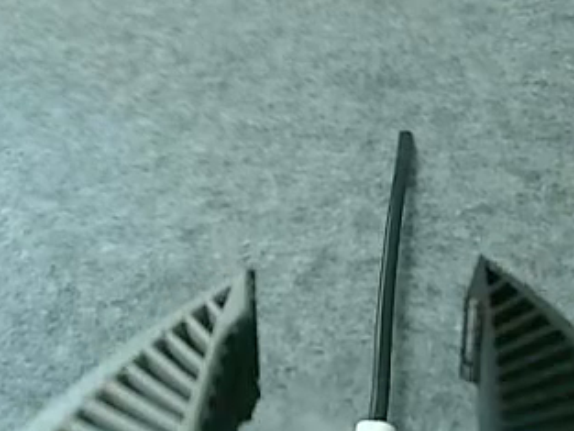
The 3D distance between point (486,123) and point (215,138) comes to 11.9 cm.
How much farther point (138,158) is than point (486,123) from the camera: 4.9 cm.
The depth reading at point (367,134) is 34.0 cm.
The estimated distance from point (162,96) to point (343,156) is 10.8 cm.
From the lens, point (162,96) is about 39.7 cm away.
